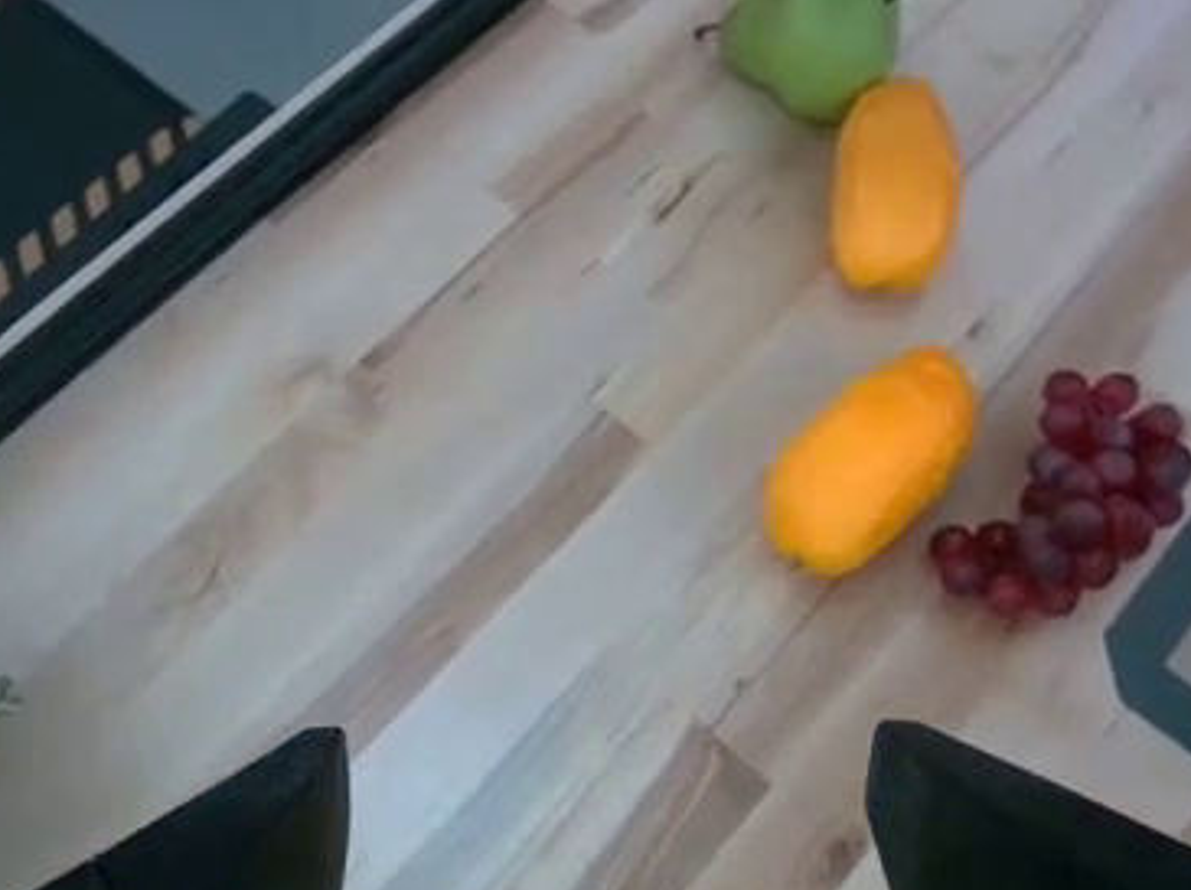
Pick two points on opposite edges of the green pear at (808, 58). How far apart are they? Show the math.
Actual span ≈ 8.3 cm
Edges: (726, 58), (892, 58)
Apparent span = 892 − 726 = 166 px
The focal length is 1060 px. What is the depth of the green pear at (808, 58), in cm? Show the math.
Distance = focal length × actual span / apparent span = 1060 × 8.3 / 166 = 53.0 cm
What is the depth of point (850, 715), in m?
0.430
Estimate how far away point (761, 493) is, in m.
0.465
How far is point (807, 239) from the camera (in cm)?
51.2
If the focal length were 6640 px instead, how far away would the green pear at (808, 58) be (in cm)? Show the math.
Distance = focal length × actual span / apparent span = 6640 × 8.3 / 166 = 332.0 cm
